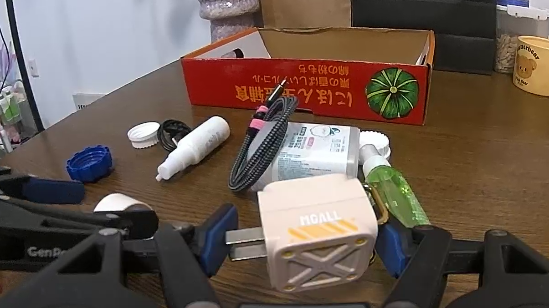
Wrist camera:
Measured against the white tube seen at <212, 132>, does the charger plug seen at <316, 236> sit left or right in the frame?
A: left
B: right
B
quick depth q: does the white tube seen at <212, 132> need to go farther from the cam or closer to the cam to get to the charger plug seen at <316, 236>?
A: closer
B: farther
A
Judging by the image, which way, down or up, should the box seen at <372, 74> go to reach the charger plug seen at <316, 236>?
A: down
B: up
A
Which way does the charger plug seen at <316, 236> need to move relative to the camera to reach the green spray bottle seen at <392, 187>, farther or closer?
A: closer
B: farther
B
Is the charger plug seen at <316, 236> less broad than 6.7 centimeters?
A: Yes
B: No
A
